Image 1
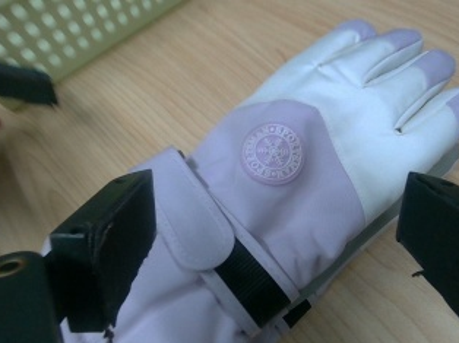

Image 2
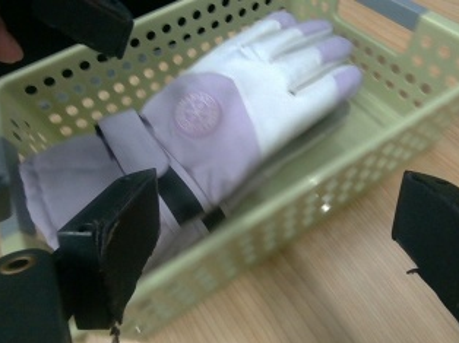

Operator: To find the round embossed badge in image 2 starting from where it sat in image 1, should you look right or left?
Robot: left
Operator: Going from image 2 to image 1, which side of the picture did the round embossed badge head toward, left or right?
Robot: right
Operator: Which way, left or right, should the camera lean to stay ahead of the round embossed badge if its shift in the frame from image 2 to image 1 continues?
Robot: right
